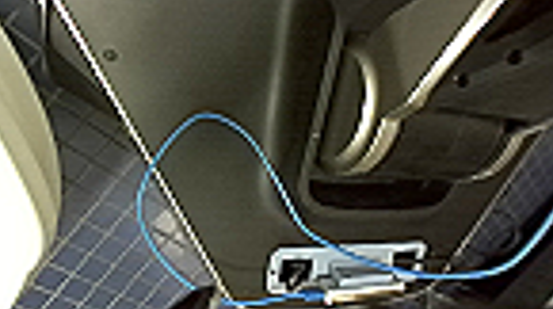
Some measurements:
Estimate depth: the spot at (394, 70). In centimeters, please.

26.4 centimeters

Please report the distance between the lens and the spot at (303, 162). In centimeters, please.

32.5 centimeters

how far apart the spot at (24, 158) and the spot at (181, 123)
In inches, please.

5.9 inches

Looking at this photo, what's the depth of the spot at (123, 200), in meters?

0.621 meters

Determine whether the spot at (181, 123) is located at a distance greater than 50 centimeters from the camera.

no

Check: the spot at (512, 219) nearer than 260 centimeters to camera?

yes

